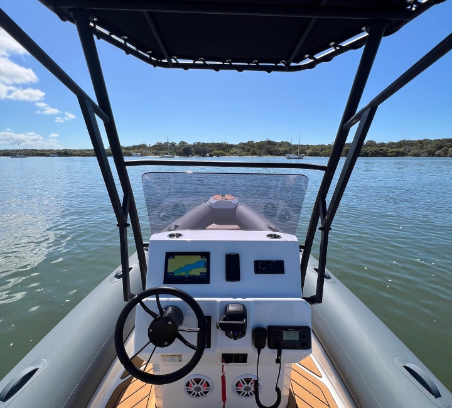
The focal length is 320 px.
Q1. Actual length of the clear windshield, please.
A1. 98 centimetres.

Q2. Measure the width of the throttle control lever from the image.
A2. 15 centimetres.

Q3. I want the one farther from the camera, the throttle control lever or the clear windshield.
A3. The clear windshield.

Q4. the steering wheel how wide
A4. 34 centimetres.

